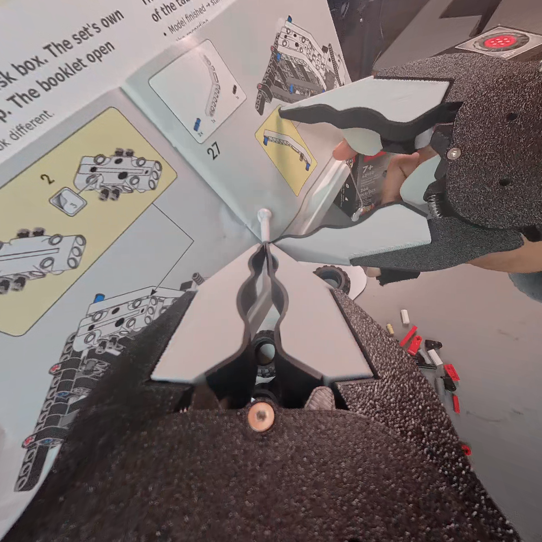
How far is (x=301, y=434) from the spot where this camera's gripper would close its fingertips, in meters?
0.12

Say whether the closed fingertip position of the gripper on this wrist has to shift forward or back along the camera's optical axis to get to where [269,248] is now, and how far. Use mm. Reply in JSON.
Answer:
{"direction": "back", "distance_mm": 22}

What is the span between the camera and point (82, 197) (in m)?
0.10

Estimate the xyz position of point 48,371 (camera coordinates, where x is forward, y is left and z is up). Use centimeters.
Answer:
(9.8, 9.6, -4.4)

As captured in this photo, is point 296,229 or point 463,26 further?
point 463,26

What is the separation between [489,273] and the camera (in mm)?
290

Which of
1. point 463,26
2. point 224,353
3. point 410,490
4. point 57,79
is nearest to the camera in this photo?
point 410,490

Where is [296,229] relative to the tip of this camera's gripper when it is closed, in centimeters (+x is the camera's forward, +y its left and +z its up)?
(3.0, -2.0, 1.9)

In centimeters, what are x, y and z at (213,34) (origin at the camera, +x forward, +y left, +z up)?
(13.1, 3.3, 13.6)

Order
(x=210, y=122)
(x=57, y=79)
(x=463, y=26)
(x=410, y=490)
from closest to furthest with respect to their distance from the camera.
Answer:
(x=410, y=490) → (x=57, y=79) → (x=210, y=122) → (x=463, y=26)

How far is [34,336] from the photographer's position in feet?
0.31

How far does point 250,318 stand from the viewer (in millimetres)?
151

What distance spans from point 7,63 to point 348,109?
157 millimetres

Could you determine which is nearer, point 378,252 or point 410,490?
point 410,490

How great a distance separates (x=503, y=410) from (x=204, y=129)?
35.9cm

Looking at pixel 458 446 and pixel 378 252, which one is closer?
pixel 458 446

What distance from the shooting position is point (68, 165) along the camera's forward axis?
93 mm

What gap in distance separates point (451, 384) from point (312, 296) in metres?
0.25

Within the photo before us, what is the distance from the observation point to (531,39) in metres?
0.27

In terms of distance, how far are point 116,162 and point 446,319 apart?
1.144 ft

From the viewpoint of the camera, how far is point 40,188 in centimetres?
8.9

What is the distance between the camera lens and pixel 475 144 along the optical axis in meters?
0.11

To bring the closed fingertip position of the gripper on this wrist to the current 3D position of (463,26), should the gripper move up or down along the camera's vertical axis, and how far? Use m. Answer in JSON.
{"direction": "up", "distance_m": 0.568}

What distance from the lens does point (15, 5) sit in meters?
0.09

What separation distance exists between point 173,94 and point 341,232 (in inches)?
4.62

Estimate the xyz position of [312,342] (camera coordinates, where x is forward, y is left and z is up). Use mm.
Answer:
(74, -13, -23)
